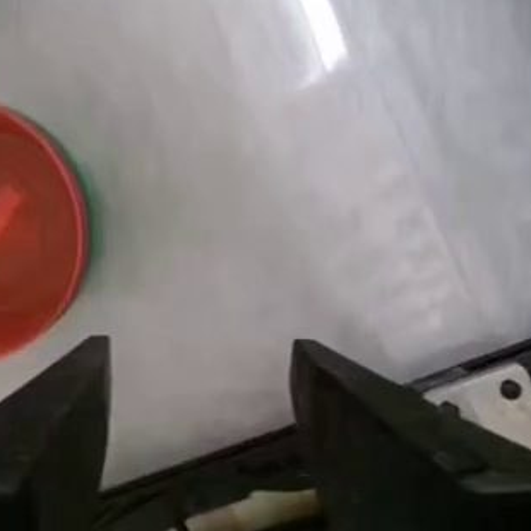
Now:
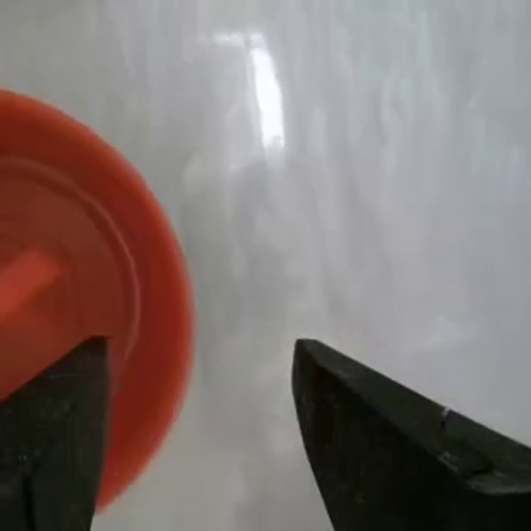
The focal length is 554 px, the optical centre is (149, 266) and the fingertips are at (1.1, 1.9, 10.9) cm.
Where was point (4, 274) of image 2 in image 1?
out of view
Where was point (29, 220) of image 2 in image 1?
[2, 166]
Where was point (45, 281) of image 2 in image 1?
[17, 203]
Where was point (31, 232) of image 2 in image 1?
[4, 173]
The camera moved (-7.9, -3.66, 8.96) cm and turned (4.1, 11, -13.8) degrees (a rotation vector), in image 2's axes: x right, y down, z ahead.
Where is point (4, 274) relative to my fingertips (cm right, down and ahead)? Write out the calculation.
Match in image 1: out of view, so can't triangulate
Estimated depth ≈ 16.6 cm
Right of the camera = (x - centre x) * depth / focal length = (4 - 149) * 16.6 / 554 = -4.3 cm
Down from the camera = (y - centre y) * depth / focal length = (274 - 266) * 16.6 / 554 = 0.2 cm
From the fingertips = (right, down, depth) - fingertips = (-4.3, 0.2, 16.6) - (1.1, 1.9, 10.9) = (-5.4, -1.7, 5.7) cm
If I closed now, would that point be between the fingertips? no
